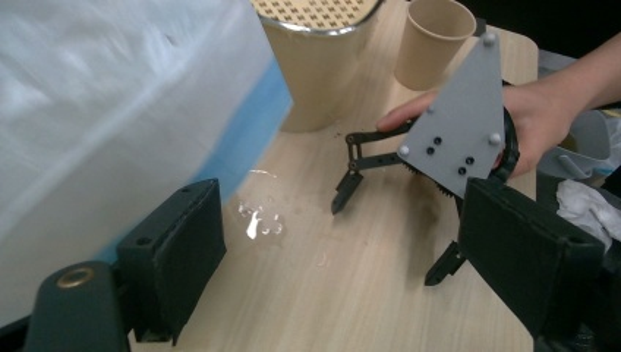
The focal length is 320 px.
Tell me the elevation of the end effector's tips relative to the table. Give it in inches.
6.6
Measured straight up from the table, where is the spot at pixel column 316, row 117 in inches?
0.8
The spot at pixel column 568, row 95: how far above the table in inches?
4.6
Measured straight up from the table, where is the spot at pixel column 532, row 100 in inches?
4.6
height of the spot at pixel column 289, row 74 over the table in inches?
3.1
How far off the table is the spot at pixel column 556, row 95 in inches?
4.6
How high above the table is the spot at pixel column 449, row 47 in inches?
2.6
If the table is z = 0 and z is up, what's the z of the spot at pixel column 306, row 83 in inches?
2.7
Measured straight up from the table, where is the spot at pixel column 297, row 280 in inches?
0.0
